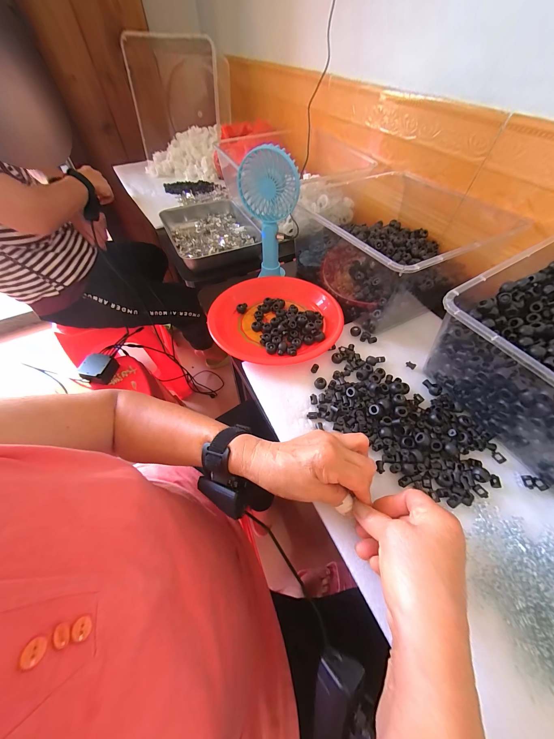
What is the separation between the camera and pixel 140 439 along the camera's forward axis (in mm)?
302

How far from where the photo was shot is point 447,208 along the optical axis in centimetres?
49.0

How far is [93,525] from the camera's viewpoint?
0.664ft

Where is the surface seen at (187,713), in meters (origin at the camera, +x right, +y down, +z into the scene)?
(-0.061, 0.237, 0.172)

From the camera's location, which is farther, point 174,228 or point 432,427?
point 174,228

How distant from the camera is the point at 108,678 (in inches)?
6.10

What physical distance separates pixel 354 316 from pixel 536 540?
1.180ft

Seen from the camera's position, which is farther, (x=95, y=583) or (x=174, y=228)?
(x=174, y=228)

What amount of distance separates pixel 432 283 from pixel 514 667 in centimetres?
43.7

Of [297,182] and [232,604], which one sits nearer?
[232,604]

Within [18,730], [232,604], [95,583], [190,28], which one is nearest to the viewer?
[18,730]

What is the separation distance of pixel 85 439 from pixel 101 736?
21.5 centimetres

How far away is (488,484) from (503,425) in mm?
74

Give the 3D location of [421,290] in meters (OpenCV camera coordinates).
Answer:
(0.234, -0.128, 0.403)

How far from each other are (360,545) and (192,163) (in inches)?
45.05

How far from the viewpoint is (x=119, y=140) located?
1017 millimetres

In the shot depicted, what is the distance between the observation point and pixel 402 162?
0.54m

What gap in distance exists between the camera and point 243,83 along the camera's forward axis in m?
0.80

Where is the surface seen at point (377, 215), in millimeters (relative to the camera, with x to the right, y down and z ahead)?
(252, -386, 626)

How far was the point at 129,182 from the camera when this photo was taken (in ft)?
2.73

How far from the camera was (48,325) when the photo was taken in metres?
1.44

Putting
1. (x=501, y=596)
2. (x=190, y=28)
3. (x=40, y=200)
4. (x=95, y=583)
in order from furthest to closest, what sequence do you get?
(x=190, y=28)
(x=40, y=200)
(x=501, y=596)
(x=95, y=583)

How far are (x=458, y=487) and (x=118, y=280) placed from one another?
93.1cm
